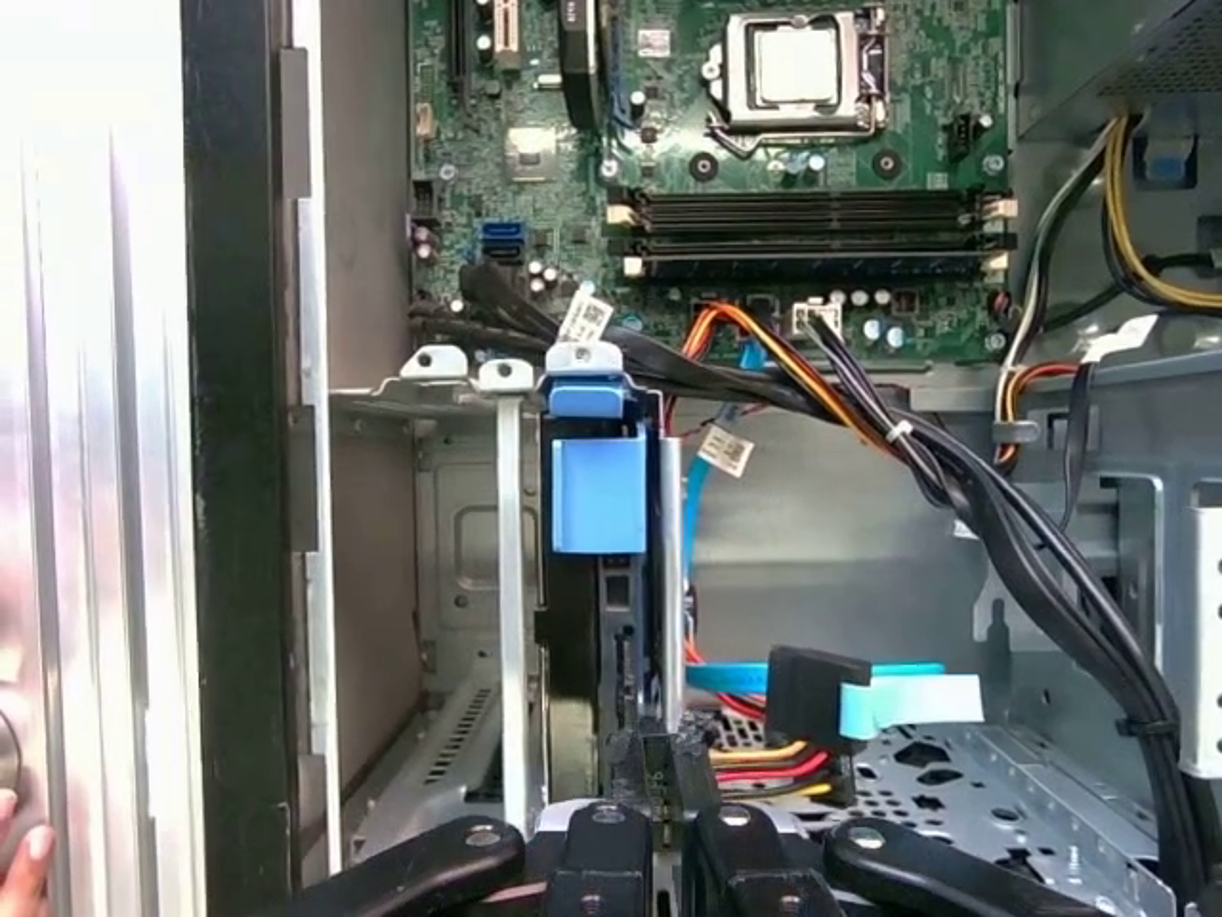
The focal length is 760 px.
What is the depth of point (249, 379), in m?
0.155
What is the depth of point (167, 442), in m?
0.334
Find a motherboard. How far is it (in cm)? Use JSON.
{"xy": [791, 161], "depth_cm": 30.5}
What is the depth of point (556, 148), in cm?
31.0
